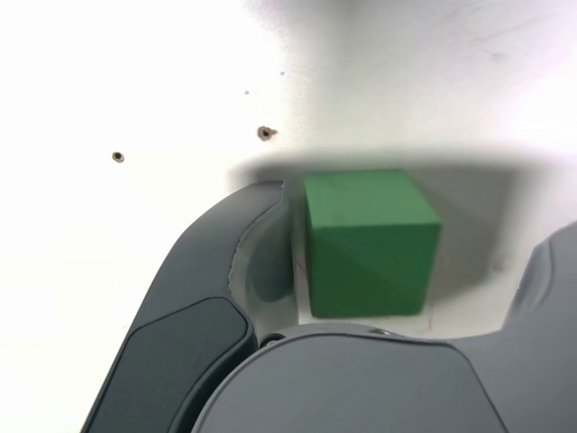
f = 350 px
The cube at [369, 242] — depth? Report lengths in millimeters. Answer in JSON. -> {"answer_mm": 111}
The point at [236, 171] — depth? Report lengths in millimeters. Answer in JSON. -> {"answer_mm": 139}
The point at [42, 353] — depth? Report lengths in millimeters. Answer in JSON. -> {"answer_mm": 192}
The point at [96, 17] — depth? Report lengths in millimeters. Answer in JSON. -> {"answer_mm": 111}
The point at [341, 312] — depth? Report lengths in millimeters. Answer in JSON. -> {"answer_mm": 125}
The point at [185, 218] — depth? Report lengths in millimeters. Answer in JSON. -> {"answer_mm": 150}
